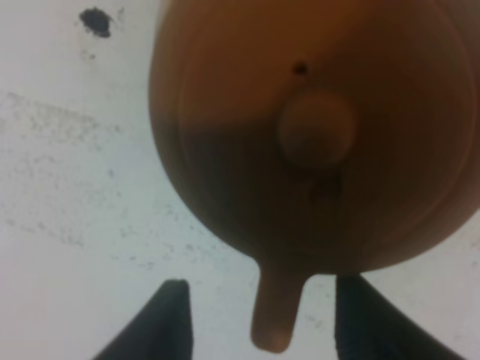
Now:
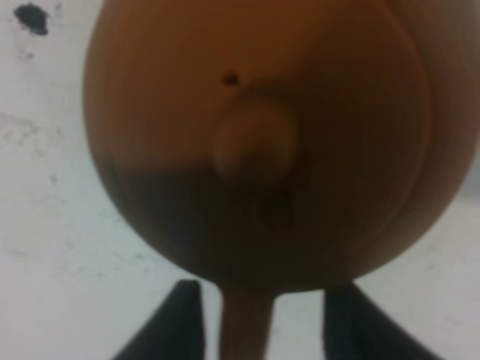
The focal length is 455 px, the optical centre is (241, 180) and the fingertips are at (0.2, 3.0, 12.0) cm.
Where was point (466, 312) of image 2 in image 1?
out of view
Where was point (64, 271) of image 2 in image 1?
[116, 260]
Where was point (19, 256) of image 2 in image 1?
[75, 244]
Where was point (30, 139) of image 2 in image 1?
[90, 135]
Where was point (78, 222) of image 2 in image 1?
[132, 214]
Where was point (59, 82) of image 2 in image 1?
[120, 83]
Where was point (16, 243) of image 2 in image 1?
[73, 232]
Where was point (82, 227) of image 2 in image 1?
[135, 219]
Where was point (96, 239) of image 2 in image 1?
[148, 230]
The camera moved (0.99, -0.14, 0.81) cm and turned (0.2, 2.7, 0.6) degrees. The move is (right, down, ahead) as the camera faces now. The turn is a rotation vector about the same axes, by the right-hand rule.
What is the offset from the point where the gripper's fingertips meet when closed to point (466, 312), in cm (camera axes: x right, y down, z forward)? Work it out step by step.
In image 1: out of view, so can't triangulate
Depth ≈ 17.2 cm
Right of the camera = (x − centre x) × depth / focal length = (466 − 241) × 17.2 / 455 = 8.5 cm
Down from the camera = (y − centre y) × depth / focal length = (312 − 180) × 17.2 / 455 = 5.0 cm
Offset = (right, down, depth) − fingertips = (8.5, 5.0, 17.2) − (0.2, 3.0, 12.0) = (8.3, 2.0, 5.2) cm
Is that point where the fingertips would close? no
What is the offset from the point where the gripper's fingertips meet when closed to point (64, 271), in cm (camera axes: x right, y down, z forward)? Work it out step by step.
In image 1: (116, 260)
Lens distortion: small
Without the rotation = (116, 260) rotated by (-0.2, -2.7, -0.6) degrees = (93, 264)
Shift in x = 93 − 64 = 29 px
Pixels from centre = 93 − 241 = -148 px
Depth = (focal length × move right − pixels from centre × move ahead) / shift = (455 × 0.99 − (-148) × 0.81) / 29 = (450.45 − (-119.88)) / 29 = 570.33 / 29 = 19.7 cm
Right of the camera = (x − centre x) × depth / focal length = (64 − 241) × 19.7 / 455 = -7.7 cm
Down from the camera = (y − centre y) × depth / focal length = (271 − 180) × 19.7 / 455 = 3.9 cm
Offset = (right, down, depth) − fingertips = (-7.7, 3.9, 19.7) − (0.2, 3.0, 12.0) = (-7.9, 0.9, 7.7) cm
Is that point where the fingertips would close? no
